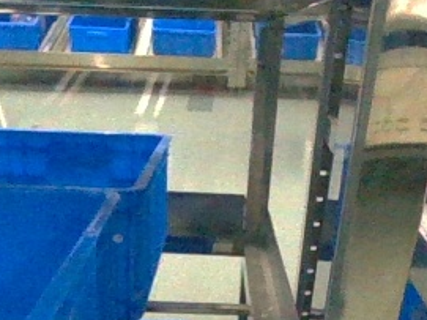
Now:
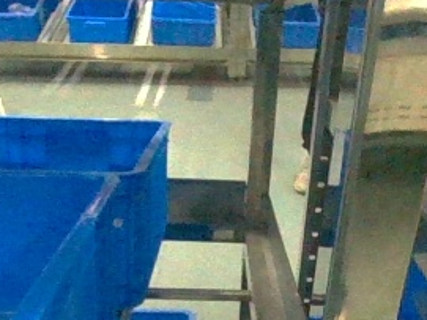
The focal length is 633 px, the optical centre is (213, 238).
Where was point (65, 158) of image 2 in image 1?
[66, 170]
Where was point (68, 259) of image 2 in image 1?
[69, 278]
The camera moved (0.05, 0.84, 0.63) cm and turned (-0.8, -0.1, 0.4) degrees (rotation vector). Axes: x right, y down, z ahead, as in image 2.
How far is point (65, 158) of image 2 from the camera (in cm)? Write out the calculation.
Match in image 1: (66, 170)
Lens distortion: small
Corrected for the turn = (66, 170) rotated by (0.8, 0.1, -0.4) degrees = (66, 162)
Shift in y = 162 - 158 = 4 px, too small to triangulate
Depth ≈ 116.3 cm
